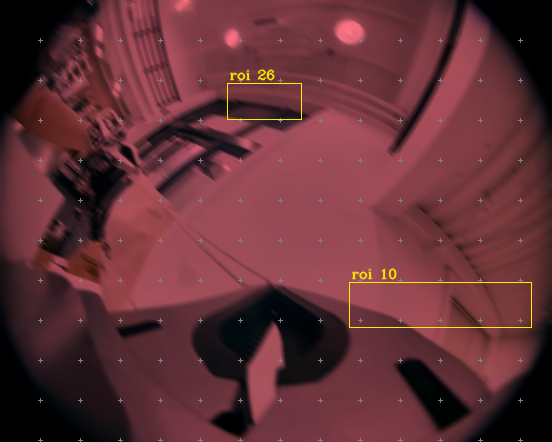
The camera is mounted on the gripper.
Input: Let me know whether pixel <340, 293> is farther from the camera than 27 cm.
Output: Yes.
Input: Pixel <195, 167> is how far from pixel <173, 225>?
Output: 124.1 cm.
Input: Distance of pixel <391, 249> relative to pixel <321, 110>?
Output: 303.9 cm.
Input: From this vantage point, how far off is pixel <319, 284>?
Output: 69.3 cm.
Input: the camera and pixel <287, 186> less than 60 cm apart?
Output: No.
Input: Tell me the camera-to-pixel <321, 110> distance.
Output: 227.5 cm.
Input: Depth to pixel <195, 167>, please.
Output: 163.0 cm.
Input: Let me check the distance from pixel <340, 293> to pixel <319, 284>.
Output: 14.2 cm.
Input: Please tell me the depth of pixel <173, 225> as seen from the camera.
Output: 80.1 cm.
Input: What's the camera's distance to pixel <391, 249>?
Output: 80.5 cm.
